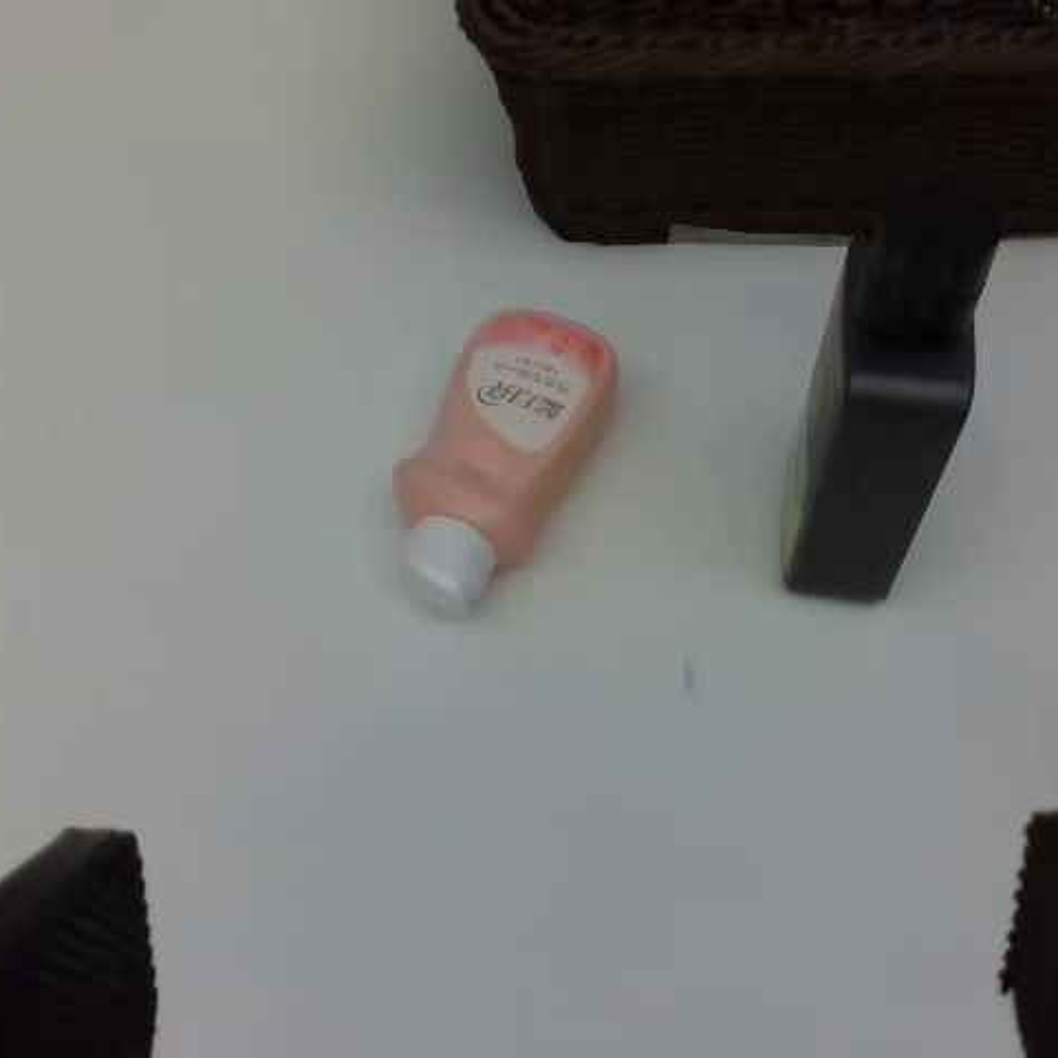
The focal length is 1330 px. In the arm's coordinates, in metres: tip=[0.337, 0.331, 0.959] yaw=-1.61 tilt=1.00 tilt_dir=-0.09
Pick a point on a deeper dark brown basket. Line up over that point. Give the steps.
Deeper dark brown basket: pixel (741, 115)
Spot straight below the gripper: below the picture
Gap right in the picture ~ 0.082 m
Gap up in the picture ~ 0.340 m
Picture right, in the arm's axes = (cos(yaw), sin(yaw)) = (cos(-1.61), sin(-1.61)) = (-0.039, -0.999)
Picture up, in the arm's axes = (-sin(yaw), cos(yaw)) = (0.999, -0.039)
Move = gap right * picture right + gap up * picture up = 0.082 * (-0.039, -0.999) + 0.340 * (0.999, -0.039) = (0.336, -0.095) m
Goal = tip + move = (0.337, 0.331) + (0.336, -0.095) = (0.673, 0.236) m
Distance to move = sqrt(0.336**2 + (-0.095)**2) = 0.349 m
Lined up to begin with (within 0.02 m)? 0.349 >= 0.02, so no
